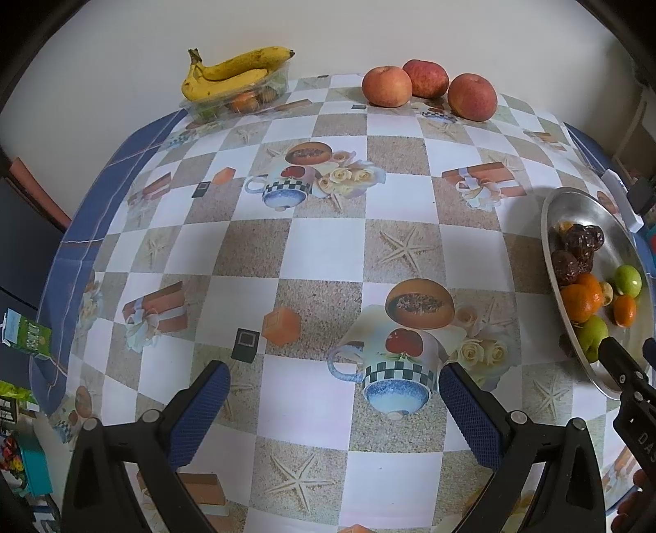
In the comparison between the spot at [483, 346] and the checkered printed cloth near [319, 254], the closer to the camera is the spot at [483, 346].
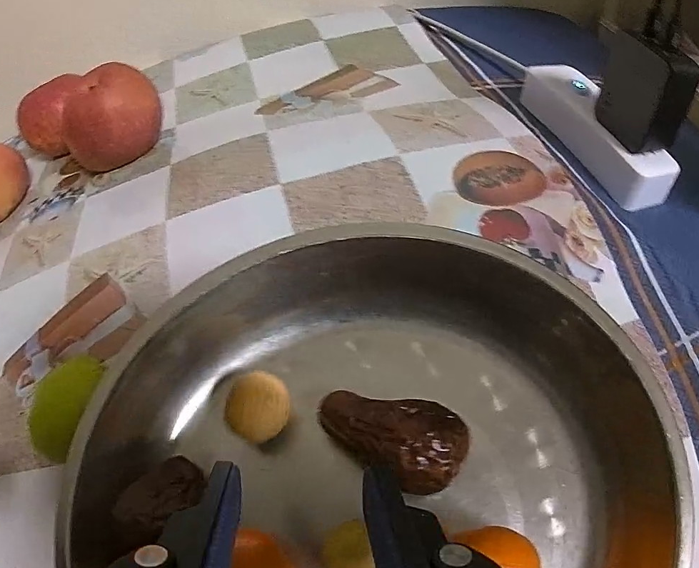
In the comparison between the spot at [153, 123] and the walnut near [258, 405], the closer to the camera is the walnut near [258, 405].
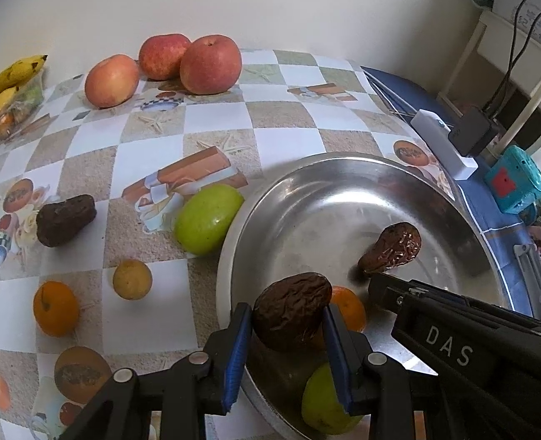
In the comparison between the steel bowl near [322, 162] and the green apple near [209, 218], the closer to the camera is the green apple.
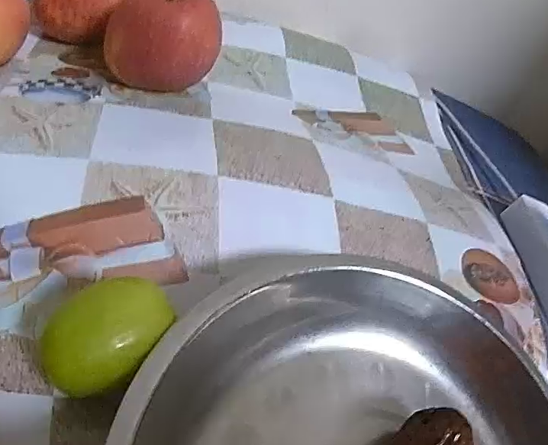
In the comparison between the spot at [47, 17] and the steel bowl near [291, 312], the closer to the camera is the steel bowl near [291, 312].
